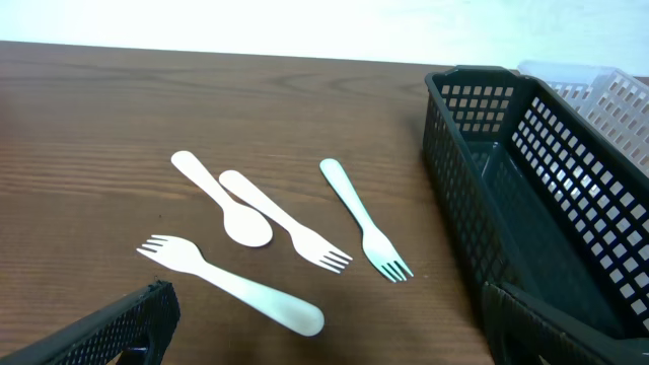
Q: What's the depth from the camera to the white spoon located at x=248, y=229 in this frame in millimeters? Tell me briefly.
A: It's 284 millimeters away.
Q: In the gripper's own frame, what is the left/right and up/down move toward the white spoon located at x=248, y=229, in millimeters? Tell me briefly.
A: Shift 66 millimeters left and 89 millimeters down.
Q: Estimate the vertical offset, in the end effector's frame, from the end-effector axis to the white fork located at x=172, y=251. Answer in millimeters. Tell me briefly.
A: It's 93 millimeters down in the gripper's frame.
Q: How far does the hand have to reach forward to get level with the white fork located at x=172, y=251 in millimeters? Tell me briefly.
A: 141 millimeters from the fingertips.
